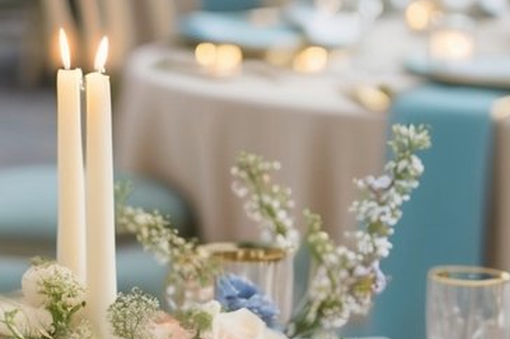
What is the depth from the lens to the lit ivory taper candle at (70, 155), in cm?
142.8
